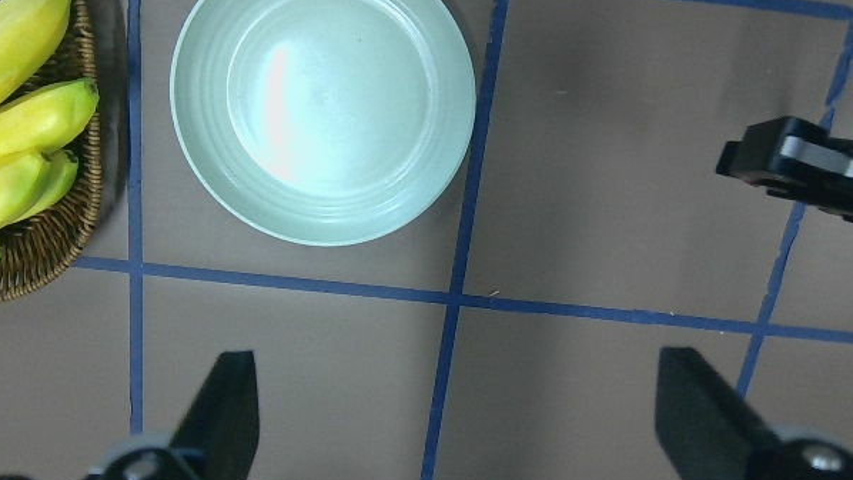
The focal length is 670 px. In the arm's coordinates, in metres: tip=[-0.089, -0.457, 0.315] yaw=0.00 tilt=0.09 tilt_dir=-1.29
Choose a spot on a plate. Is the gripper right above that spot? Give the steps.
Plate: at (325, 82)
Spot straight below the gripper: (422, 127)
Gap right in the picture: about -0.064 m
Gap up in the picture: about 0.031 m
Picture right, in the arm's axes = (cos(yaw), sin(yaw)) = (cos(0.00), sin(0.00)) = (1.000, 0.000)
Picture up, in the arm's axes = (-sin(yaw), cos(yaw)) = (0.000, 1.000)
Move = gap right * picture right + gap up * picture up = -0.064 * (1.000, 0.000) + 0.031 * (0.000, 1.000) = (-0.064, 0.031) m
Target = tip + move = (-0.089, -0.457) + (-0.064, 0.031) = (-0.153, -0.426) m
Distance to move = sqrt((-0.064)^2 + 0.031^2) = 0.071 m
Lined up (within 0.02 m)? 0.071 >= 0.02, so no
